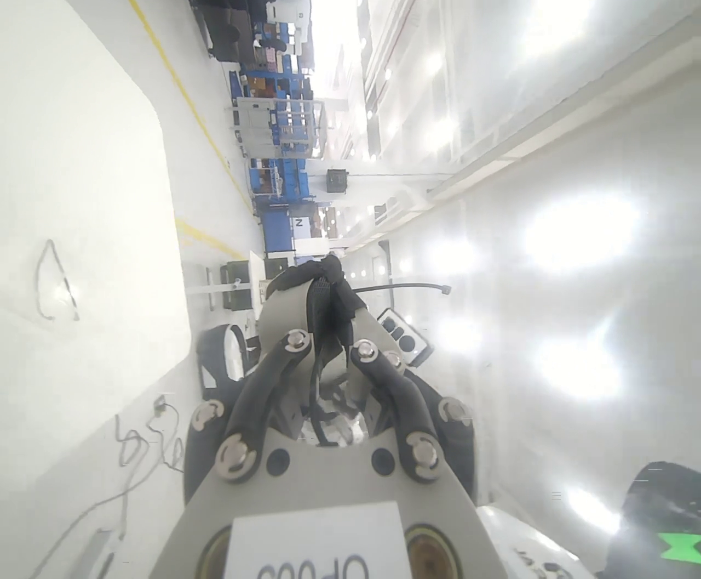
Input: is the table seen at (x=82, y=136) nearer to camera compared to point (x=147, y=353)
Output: Yep
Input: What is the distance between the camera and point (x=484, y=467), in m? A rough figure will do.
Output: I'd estimate 3.74 metres.
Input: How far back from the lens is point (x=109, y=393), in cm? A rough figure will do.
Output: The camera is 32 centimetres from point (x=109, y=393).
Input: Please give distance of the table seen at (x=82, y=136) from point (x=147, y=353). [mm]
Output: ~319 millimetres
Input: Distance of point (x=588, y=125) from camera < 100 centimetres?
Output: Nope
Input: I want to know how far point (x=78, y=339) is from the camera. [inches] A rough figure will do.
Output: 11 inches.
